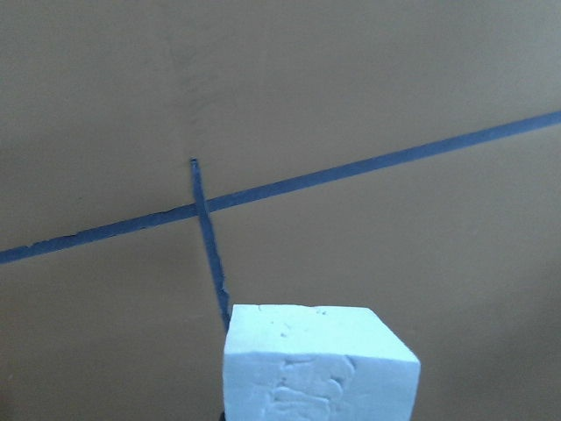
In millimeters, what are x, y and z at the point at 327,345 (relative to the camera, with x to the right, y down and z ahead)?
(15, 43, 133)

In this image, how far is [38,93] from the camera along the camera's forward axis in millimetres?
304

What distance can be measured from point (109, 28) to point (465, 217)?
309 mm

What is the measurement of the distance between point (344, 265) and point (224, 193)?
10.9 centimetres

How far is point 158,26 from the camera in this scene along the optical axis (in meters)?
0.31

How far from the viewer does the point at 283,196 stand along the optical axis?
31.5 centimetres

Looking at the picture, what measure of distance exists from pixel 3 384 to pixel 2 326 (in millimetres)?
45

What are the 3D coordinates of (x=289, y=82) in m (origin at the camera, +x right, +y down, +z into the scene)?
(0.007, -0.099, 0.312)

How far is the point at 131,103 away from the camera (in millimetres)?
307

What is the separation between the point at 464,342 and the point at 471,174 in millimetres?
134

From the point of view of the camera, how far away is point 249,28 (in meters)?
0.31

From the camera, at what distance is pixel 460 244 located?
0.32m

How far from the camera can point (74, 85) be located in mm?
305

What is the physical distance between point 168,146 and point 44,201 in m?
0.10

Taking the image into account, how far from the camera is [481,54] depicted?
12.49 inches

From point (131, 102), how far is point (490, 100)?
0.28 m

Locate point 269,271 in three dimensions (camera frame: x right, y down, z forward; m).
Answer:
(-0.009, 0.046, 0.317)

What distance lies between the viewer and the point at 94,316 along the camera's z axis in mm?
313
